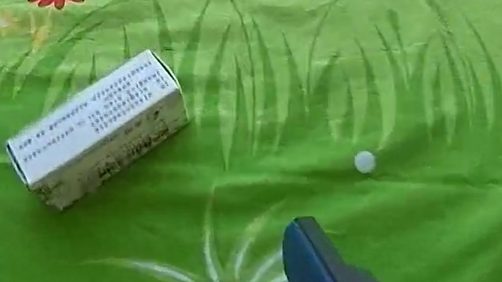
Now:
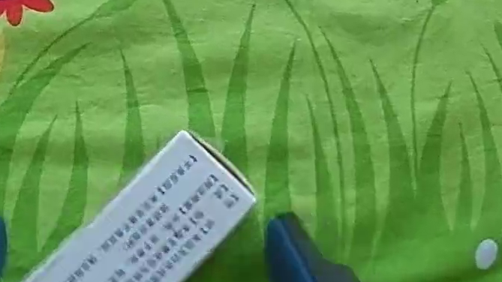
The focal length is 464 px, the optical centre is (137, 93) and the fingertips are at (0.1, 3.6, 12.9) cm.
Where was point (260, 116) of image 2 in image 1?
[203, 63]
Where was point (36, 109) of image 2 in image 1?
[68, 58]
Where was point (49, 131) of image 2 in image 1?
[75, 69]
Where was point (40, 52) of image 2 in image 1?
[73, 26]
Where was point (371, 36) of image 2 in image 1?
[285, 18]
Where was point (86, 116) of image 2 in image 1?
[98, 61]
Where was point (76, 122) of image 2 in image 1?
[92, 65]
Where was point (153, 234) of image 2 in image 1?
[119, 95]
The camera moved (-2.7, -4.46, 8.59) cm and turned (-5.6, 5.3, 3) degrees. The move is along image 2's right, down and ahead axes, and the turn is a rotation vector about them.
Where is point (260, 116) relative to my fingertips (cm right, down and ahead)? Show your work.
Same point in image 1: (203, 63)
Lens distortion: small
With the camera's turn undone = (203, 63) rotated by (5.6, -5.3, -3) degrees = (157, 15)
Parallax in x = 157 − 260 = -103 px
Pixels from centre = 157 − 137 = 20 px
Depth = (focal length × move right − pixels from centre × move ahead) / parallax = (464 × (-2.7) − 20 × 8.59) / (-103) = (-1252.8 − 171.8) / (-103) = -1424.6 / (-103) = 13.8 cm
Right of the camera = (x − centre x) × depth / focal length = (260 − 137) × 13.8 / 464 = 3.7 cm
Down from the camera = (y − centre y) × depth / focal length = (116 − 93) × 13.8 / 464 = 0.7 cm
Offset = (right, down, depth) − fingertips = (3.7, 0.7, 13.8) − (0.1, 3.6, 12.9) = (3.6, -2.9, 0.9) cm
Between the fingers? no
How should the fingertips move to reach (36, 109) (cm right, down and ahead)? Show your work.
Same point in image 1: (68, 58)
Lens distortion: small
With the camera's turn undone = (68, 58) rotated by (5.6, -5.3, -3) degrees = (19, 16)
Parallax in y = 16 − 109 = -93 px
Pixels from centre = 16 − 93 = -77 px
Depth = (focal length × move down − pixels from centre × move ahead) / parallax = (464 × (-4.46) − (-77) × 8.59) / (-93) = (-2069.44 − (-661.43)) / (-93) = -1408.01 / (-93) = 15.1 cm
Right of the camera = (x − centre x) × depth / focal length = (36 − 137) × 15.1 / 464 = -3.3 cm
Down from the camera = (y − centre y) × depth / focal length = (109 − 93) × 15.1 / 464 = 0.5 cm
Offset = (right, down, depth) − fingertips = (-3.3, 0.5, 15.1) − (0.1, 3.6, 12.9) = (-3.4, -3.1, 2.2) cm
Between the fingers? no
